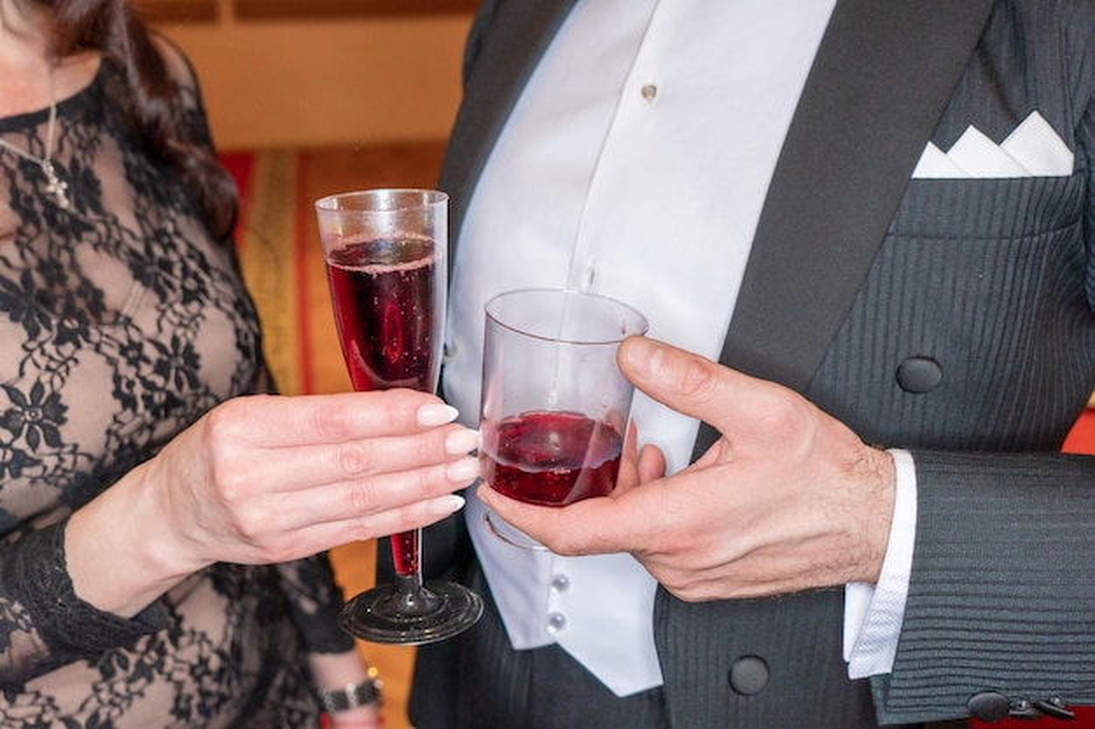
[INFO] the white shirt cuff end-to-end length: 9.3 cm
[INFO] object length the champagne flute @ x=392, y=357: 18.0 cm
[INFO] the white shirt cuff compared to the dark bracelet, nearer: the white shirt cuff
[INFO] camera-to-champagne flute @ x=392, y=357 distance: 70.4 cm
